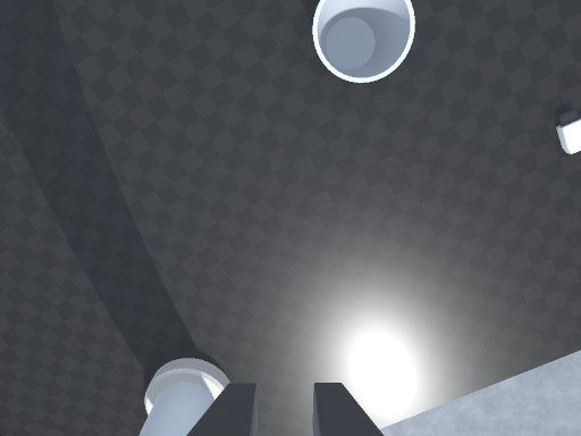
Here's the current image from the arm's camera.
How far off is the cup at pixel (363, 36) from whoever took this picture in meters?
0.326m.

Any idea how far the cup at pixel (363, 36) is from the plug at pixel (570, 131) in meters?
0.191m.

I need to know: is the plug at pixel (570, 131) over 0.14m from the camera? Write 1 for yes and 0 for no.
1

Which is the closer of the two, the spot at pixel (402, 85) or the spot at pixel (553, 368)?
The spot at pixel (402, 85).

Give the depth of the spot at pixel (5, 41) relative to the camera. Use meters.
0.337m.

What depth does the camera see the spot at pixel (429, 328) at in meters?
0.404m.

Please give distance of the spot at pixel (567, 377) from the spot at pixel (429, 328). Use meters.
1.276m.

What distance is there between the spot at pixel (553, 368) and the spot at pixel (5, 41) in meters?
1.611m.

